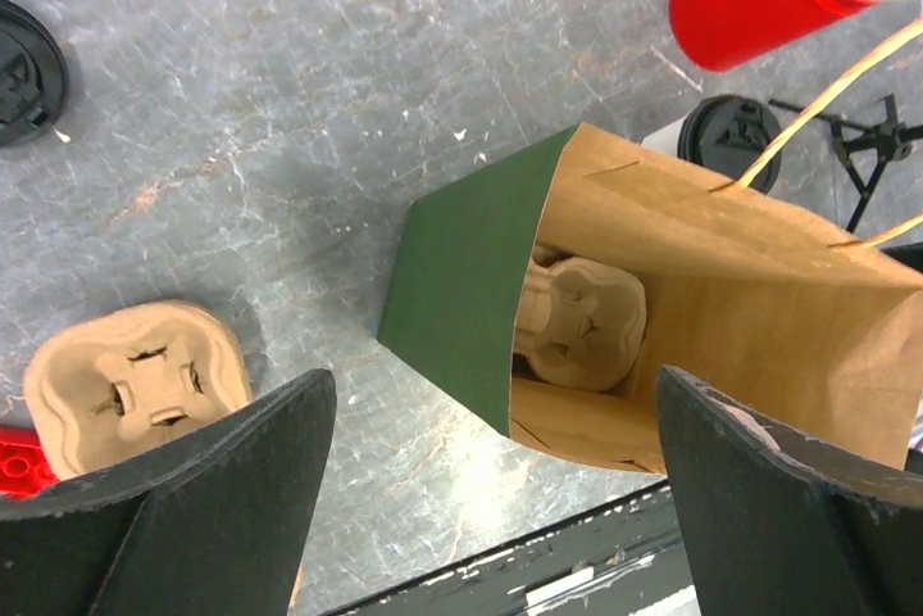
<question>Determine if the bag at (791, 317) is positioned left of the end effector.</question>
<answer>no</answer>
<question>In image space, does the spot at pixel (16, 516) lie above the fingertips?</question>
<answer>no</answer>
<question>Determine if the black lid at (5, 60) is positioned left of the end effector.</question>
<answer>yes</answer>
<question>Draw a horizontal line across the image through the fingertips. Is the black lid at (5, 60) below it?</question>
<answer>no</answer>
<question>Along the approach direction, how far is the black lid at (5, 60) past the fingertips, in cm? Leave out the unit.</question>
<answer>25.1</answer>
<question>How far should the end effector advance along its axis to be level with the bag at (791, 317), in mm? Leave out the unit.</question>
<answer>124</answer>
